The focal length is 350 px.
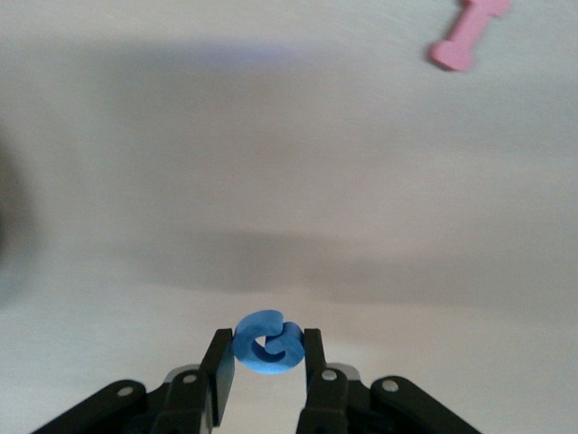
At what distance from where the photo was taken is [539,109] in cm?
16.2

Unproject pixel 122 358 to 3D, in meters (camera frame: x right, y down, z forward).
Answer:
(-0.126, 0.104, 0.259)

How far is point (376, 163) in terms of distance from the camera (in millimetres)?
178

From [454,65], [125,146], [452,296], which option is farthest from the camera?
[452,296]

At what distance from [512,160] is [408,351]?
0.143 metres

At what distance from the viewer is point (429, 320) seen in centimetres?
22.8

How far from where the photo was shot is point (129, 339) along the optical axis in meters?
0.249

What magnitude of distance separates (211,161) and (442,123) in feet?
0.381

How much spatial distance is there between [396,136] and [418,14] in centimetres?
5.3

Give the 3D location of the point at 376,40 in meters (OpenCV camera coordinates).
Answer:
(0.037, -0.077, 0.151)

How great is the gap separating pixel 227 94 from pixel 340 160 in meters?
0.064

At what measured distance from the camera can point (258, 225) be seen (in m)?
0.199

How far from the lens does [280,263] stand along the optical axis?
0.691 ft

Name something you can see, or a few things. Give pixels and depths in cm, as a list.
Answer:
- blue letter (268, 342): 14.4 cm

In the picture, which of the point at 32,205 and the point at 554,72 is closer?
the point at 554,72

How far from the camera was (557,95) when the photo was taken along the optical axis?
159mm

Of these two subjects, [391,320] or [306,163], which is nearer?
[306,163]

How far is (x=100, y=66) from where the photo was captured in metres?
0.161
